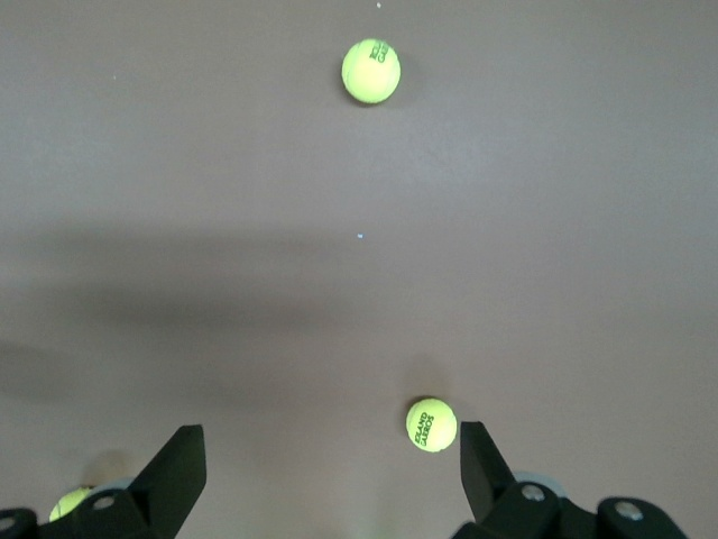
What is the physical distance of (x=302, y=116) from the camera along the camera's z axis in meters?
0.550

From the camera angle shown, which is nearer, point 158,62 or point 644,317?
point 158,62

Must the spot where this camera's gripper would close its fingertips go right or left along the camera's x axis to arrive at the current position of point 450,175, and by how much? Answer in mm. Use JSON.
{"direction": "right", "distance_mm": 126}

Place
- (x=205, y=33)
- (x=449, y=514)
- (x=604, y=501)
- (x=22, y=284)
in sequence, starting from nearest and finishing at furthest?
(x=604, y=501) < (x=205, y=33) < (x=22, y=284) < (x=449, y=514)

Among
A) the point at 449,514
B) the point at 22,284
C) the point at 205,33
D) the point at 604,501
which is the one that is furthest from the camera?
the point at 449,514

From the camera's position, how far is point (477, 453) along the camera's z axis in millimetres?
127

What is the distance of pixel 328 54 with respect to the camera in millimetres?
536

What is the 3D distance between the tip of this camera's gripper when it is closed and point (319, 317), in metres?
0.439

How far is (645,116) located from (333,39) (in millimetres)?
410

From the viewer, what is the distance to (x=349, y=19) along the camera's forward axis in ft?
1.736

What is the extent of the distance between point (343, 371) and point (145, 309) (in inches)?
11.33

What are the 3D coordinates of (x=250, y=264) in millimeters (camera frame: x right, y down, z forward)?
(-149, -9, 585)

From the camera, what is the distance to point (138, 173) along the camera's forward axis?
56.1 centimetres

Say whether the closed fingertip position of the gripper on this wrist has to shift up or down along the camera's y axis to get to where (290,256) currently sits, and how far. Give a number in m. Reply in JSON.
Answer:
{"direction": "up", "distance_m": 0.079}

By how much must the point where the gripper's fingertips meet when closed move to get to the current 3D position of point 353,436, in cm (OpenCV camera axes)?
(0.0, 18.2, 47.1)

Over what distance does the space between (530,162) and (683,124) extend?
0.203m

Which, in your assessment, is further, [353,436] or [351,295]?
[353,436]

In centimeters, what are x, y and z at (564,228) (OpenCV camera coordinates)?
(27.3, -5.7, 58.0)

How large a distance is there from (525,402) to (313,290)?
34.7 cm

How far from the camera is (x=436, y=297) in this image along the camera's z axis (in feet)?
1.954

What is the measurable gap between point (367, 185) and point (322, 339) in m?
0.219

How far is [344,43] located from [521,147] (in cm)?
25.9

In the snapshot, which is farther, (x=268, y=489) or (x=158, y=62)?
(x=268, y=489)

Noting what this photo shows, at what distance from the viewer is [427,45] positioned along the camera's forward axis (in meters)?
0.536

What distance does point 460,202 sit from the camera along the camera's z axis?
57.2 cm

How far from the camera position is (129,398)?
62.0 centimetres

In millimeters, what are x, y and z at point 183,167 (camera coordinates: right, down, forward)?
(-231, -134, 560)
